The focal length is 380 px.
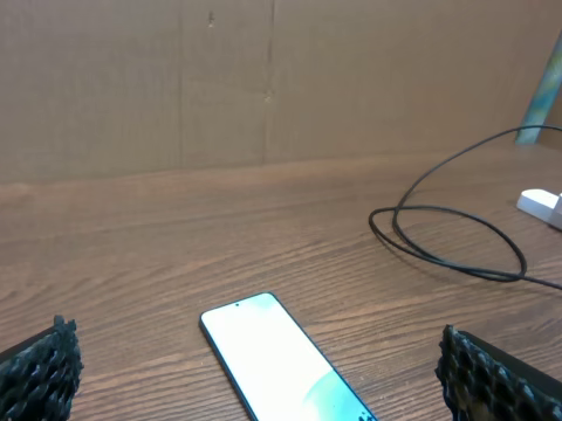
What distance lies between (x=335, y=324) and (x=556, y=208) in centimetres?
41.3

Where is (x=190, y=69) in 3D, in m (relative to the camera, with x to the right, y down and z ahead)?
(-0.137, -0.212, 0.564)

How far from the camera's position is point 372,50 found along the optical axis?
675mm

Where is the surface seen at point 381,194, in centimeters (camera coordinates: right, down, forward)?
(15.7, -2.5, 61.0)

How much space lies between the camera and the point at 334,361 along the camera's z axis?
31.2 cm

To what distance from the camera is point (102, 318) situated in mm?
323

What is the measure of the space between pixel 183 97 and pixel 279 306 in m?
0.379

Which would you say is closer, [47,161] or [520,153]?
[47,161]

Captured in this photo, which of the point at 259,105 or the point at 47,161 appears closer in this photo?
the point at 47,161

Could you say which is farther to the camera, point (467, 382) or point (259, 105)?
point (259, 105)

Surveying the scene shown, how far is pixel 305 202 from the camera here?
55.9 centimetres

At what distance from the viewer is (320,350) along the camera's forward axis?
321mm

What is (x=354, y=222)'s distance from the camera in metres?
0.520

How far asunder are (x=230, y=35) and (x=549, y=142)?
2.803 feet

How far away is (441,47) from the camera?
73.2cm

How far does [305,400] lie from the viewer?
26.7cm

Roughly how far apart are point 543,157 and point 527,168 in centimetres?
13.0
